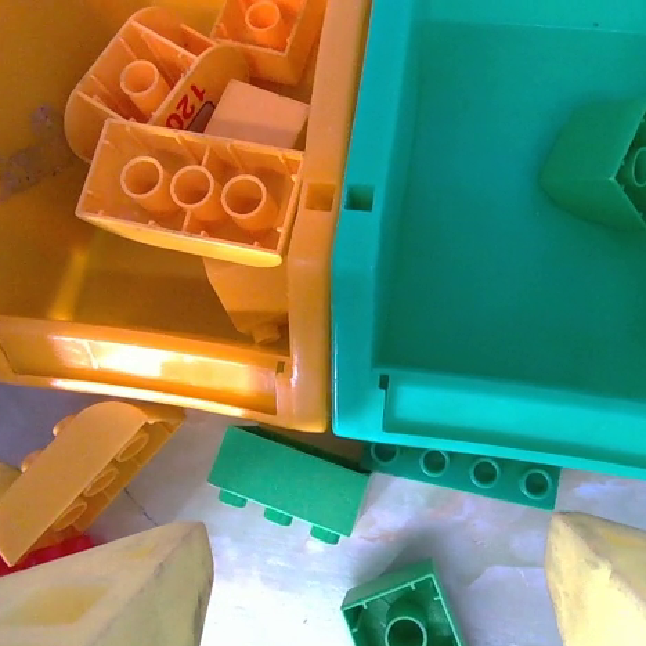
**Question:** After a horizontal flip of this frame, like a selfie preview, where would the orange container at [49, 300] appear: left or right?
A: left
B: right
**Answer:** B

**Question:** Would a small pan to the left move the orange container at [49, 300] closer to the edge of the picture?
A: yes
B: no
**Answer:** B

